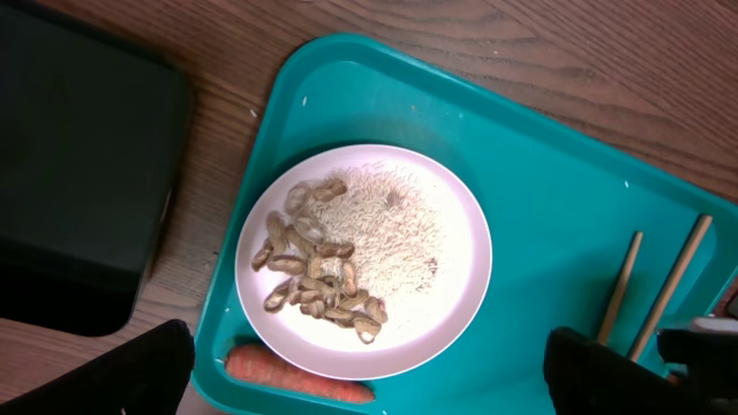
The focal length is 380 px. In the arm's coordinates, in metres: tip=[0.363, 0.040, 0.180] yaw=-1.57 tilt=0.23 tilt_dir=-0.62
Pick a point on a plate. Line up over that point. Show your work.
Plate: pixel (321, 347)
Spot straight below the gripper: (335, 189)
Error right in the picture ≈ -0.014 m
Error up in the picture ≈ -0.129 m
Picture right, in the arm's axes = (cos(yaw), sin(yaw)) = (cos(-1.57), sin(-1.57)) = (0.001, -1.000)
Picture up, in the arm's axes = (-sin(yaw), cos(yaw)) = (1.000, 0.001)
Move = error right * picture right + error up * picture up = -0.014 * (0.001, -1.000) + (-0.129) * (1.000, 0.001) = (-0.129, 0.014) m
Target = tip + move = (0.363, 0.040) + (-0.129, 0.014) = (0.234, 0.054) m
Length of the move = sqrt((-0.129)^2 + 0.014^2) = 0.130 m
Lined up to begin with (within 0.02 m)? 0.130 >= 0.02, so no
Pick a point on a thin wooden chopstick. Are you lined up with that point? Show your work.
Thin wooden chopstick: pixel (706, 219)
Spot straight below the gripper: (335, 189)
Error right in the picture ≈ 0.312 m
Error up in the picture ≈ -0.033 m
Picture right, in the arm's axes = (cos(yaw), sin(yaw)) = (cos(-1.57), sin(-1.57)) = (0.001, -1.000)
Picture up, in the arm's axes = (-sin(yaw), cos(yaw)) = (1.000, 0.001)
Move = error right * picture right + error up * picture up = 0.312 * (0.001, -1.000) + (-0.033) * (1.000, 0.001) = (-0.033, -0.312) m
Target = tip + move = (0.363, 0.040) + (-0.033, -0.312) = (0.330, -0.272) m
Length of the move = sqrt((-0.033)^2 + (-0.312)^2) = 0.314 m
Lined up (within 0.02 m)? 0.314 >= 0.02, so no
